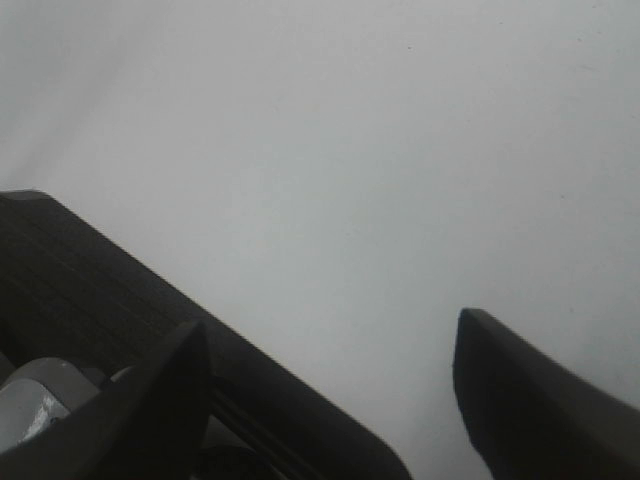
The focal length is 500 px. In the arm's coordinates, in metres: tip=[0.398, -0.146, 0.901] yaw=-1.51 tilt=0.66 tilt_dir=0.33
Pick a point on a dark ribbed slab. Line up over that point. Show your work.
Dark ribbed slab: at (101, 290)
Where the gripper would land: (373, 357)
Error right in the image ≈ -0.170 m
Error up in the image ≈ 0.041 m
Image right, in the arm's axes = (cos(yaw), sin(yaw)) = (cos(-1.51), sin(-1.51)) = (0.061, -0.998)
Image up, in the arm's axes = (-sin(yaw), cos(yaw)) = (0.998, 0.061)
Move = error right × image right + error up × image up = -0.170 × (0.061, -0.998) + 0.041 × (0.998, 0.061) = (0.031, 0.172) m
Goal = tip + move = (0.398, -0.146) + (0.031, 0.172) = (0.429, 0.026) m
Length of the move = √(0.031² + 0.172²) = 0.175 m
Lined up to begin with (within 0.02 m)? 0.175 ≥ 0.02, so no
